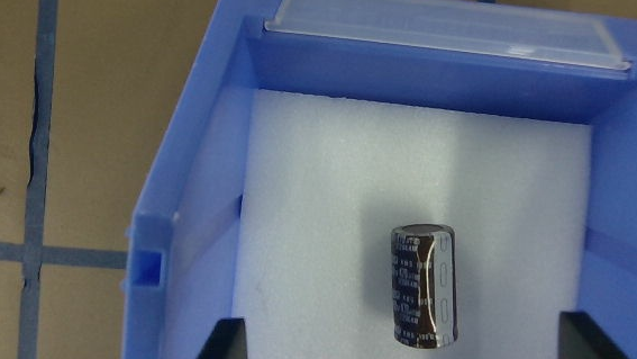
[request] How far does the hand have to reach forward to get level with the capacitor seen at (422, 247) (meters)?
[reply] 0.080
